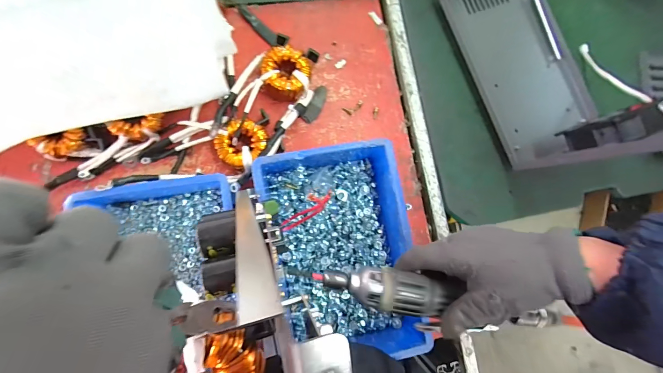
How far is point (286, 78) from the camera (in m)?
0.456
